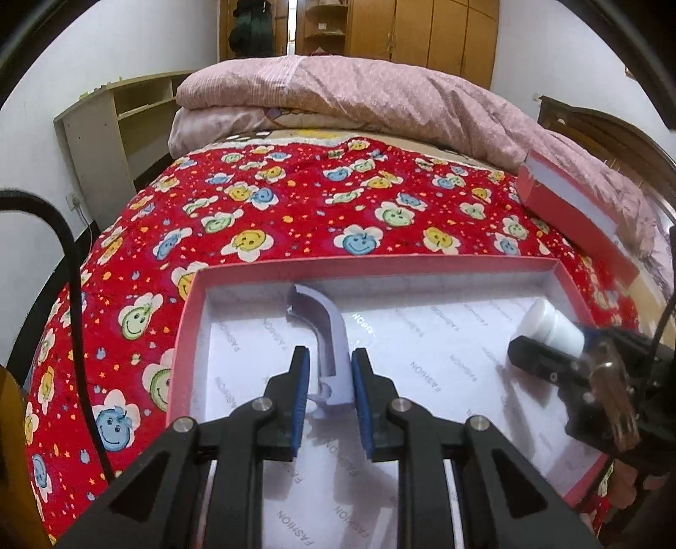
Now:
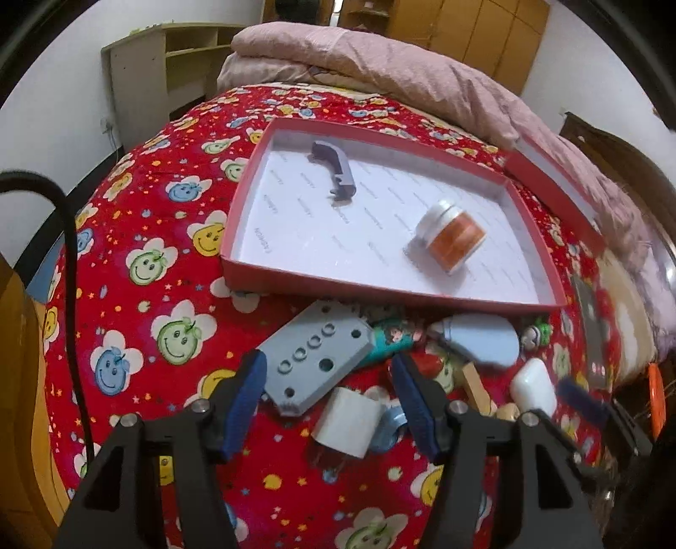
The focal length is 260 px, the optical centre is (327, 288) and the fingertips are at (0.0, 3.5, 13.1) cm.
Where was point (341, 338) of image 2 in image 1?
out of view
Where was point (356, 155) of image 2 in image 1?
[352, 298]
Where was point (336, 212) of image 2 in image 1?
[330, 452]
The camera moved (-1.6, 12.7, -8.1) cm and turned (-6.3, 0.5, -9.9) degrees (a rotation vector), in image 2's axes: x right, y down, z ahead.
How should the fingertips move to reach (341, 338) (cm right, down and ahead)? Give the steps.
Match in image 1: out of view, so can't triangulate
Depth by eye ≈ 13.2 cm
Right of the camera = (x − centre x) × depth ÷ focal length = (341 − 327) × 13.2 ÷ 260 = 0.7 cm
Down from the camera = (y − centre y) × depth ÷ focal length = (338 − 288) × 13.2 ÷ 260 = 2.5 cm
Offset = (right, down, depth) − fingertips = (0.7, 2.5, 13.2) − (0.0, 3.5, 13.1) = (0.7, -1.0, 0.1) cm
Would closing now pinch that exact spot? yes
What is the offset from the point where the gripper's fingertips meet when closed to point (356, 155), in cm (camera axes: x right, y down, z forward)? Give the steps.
Match in image 1: (352, 298)
Lens distortion: too large to triangulate
Depth by eye ≈ 23.5 cm
Right of the camera ≈ 3.0 cm
Down from the camera ≈ -13.4 cm
Offset = (right, down, depth) − fingertips = (3.0, -13.4, 23.5) − (0.0, 3.5, 13.1) = (3.0, -16.9, 10.4) cm
Would closing now pinch that exact spot? no
